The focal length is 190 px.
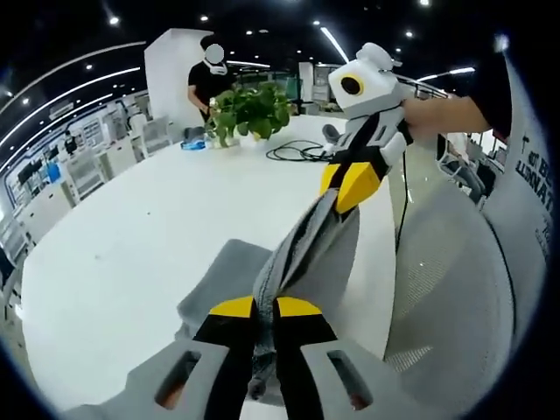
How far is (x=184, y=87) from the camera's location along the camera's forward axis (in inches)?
90.49

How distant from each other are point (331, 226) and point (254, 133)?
64.3 centimetres

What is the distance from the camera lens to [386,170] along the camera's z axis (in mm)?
145

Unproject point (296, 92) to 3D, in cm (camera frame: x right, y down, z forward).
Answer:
(24.0, -123.5, 161.2)

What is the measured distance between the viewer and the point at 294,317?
0.080 meters

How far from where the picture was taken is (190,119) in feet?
8.561

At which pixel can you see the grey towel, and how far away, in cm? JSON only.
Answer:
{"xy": [301, 248], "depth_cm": 13.0}

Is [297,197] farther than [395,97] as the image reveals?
Yes

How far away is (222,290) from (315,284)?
174 mm

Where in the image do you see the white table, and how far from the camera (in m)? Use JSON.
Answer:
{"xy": [131, 236], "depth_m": 0.361}

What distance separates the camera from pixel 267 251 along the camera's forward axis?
32.2cm

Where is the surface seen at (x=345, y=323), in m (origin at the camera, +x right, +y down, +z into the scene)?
(0.102, 0.156, 0.212)

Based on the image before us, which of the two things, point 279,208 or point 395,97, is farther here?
point 279,208

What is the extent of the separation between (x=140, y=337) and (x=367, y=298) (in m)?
0.362

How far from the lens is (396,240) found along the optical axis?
0.332 meters

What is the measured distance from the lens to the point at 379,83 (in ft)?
0.436

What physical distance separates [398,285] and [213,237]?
1.185 ft

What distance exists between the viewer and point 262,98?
0.612 m

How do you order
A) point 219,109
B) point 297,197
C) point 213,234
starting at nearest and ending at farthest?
point 213,234 < point 297,197 < point 219,109
